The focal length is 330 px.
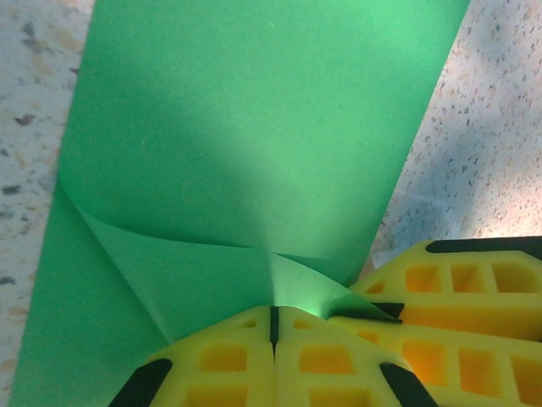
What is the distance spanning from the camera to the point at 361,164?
0.327ft

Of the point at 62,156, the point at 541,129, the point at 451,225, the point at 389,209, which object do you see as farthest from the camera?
the point at 541,129

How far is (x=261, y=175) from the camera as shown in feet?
0.26

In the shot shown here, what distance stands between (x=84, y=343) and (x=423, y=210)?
0.12 m

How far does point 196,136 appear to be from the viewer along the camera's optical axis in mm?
67

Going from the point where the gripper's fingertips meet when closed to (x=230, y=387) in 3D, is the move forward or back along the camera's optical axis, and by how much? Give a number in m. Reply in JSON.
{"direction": "back", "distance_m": 0.036}

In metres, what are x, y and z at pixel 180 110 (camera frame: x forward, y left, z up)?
(0.064, 0.017, 0.018)

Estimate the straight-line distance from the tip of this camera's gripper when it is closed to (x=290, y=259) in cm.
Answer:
1.9

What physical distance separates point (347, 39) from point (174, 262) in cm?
6.8

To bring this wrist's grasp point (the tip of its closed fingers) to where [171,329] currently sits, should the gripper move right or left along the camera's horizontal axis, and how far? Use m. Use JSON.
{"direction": "left", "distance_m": 0.024}

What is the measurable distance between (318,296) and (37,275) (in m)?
0.07

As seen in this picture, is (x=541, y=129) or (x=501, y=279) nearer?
(x=501, y=279)

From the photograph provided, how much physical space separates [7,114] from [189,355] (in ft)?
0.17

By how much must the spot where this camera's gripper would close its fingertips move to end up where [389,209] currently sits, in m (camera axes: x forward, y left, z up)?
(0.024, -0.041, 0.032)

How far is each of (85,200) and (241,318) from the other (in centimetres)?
4.5

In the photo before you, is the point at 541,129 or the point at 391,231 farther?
the point at 541,129

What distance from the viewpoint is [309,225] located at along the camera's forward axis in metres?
0.09

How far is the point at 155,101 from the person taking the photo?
0.06m

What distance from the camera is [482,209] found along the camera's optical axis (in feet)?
0.56

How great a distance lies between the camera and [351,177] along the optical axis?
3.89 inches

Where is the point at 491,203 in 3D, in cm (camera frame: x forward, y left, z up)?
(17.4, -11.8, 0.0)

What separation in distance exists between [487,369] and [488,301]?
0.02m

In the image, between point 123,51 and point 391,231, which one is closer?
point 123,51

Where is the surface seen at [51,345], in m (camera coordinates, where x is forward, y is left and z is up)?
(0.062, 0.042, -0.027)

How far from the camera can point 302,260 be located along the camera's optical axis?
9.7 cm

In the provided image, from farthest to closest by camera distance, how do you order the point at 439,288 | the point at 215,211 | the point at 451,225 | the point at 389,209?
the point at 451,225 → the point at 389,209 → the point at 439,288 → the point at 215,211

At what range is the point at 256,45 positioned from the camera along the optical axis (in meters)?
0.07
